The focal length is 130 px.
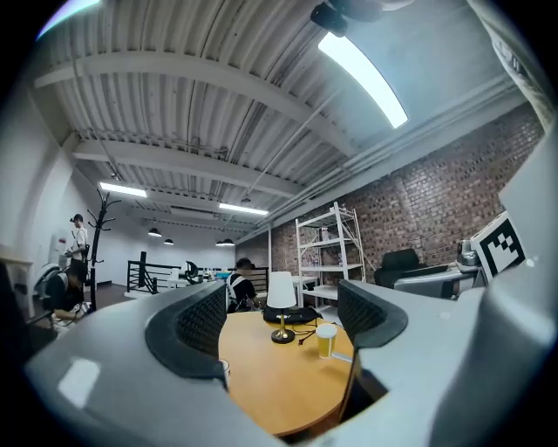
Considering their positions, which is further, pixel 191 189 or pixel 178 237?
pixel 178 237

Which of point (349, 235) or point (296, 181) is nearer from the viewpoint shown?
point (349, 235)

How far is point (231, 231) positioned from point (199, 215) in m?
1.606

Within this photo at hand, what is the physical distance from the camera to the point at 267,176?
2.619 metres

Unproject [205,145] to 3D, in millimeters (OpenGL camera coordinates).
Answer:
(-1206, 1230, -1813)

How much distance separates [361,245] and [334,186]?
1333mm

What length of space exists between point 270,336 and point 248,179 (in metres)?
2.332

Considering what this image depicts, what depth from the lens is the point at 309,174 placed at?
271.5cm

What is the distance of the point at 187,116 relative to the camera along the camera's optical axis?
1.274m

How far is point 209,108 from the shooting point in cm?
125.0

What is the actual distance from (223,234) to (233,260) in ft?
3.620

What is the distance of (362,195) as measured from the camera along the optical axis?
6.718 ft

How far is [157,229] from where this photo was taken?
3.839m

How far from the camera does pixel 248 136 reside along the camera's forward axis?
1.769 m

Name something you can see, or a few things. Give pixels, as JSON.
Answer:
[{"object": "tabletop", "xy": [279, 375]}]

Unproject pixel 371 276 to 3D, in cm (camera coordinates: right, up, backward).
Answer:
(145.1, -87.5, -171.5)

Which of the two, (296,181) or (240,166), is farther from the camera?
(296,181)

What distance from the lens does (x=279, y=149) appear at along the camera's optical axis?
2.050m
